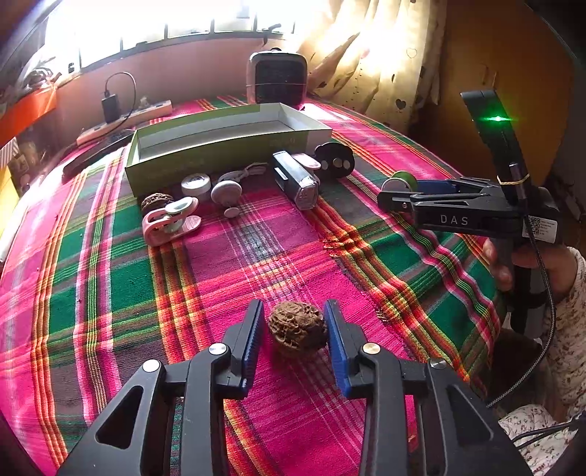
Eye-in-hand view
Find the distance between the spot at 300,56 and the camera. (in centimeters) Round it. Leave out the unit. 32
Report the depth value at the spot at 196,252. (in centimeters) Round it. Leave out the unit. 15
How far are the spot at 453,205 and the spot at 154,205 from each other? (in centimeters) Round it. Leave out the unit. 22
If you measured straight from the spot at 300,56 to the spot at 362,279 with a ruler, what would you get? (in centimeters) Round it. Leave out the unit. 43
Can you estimate how far the spot at 196,252 is from the spot at 440,286? (in centimeters) Round it. Leave out the unit. 19
Which has the larger depth value, the spot at 154,205 or the spot at 453,205? spot at 154,205
